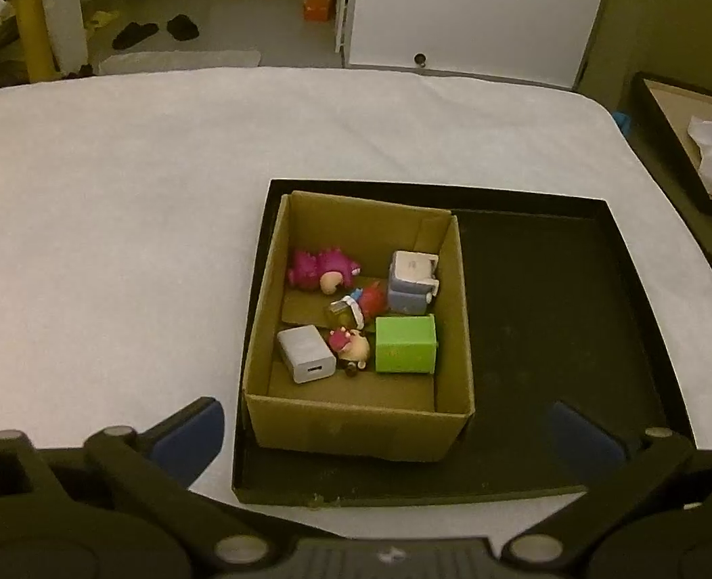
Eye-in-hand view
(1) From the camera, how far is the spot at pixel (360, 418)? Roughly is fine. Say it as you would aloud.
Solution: Twelve inches
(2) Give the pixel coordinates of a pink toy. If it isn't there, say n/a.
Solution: (325, 264)
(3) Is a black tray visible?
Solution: Yes
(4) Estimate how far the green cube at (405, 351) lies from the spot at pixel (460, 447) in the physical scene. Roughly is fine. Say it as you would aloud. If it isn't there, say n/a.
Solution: Four inches
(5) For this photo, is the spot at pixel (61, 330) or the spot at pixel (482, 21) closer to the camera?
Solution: The spot at pixel (61, 330)
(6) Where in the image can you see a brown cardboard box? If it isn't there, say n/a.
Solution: (358, 426)
